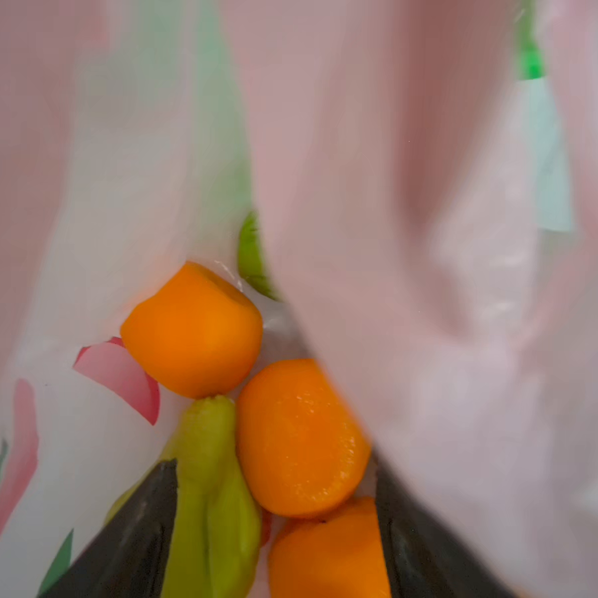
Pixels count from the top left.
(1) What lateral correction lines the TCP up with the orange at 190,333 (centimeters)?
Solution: 4.0 centimetres left.
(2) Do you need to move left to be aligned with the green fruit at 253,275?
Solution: Yes.
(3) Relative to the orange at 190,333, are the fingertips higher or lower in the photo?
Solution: Lower.
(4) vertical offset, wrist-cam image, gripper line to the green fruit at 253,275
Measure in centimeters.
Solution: 0.3 centimetres up.
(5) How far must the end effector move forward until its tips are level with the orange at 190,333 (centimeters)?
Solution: 7.5 centimetres.
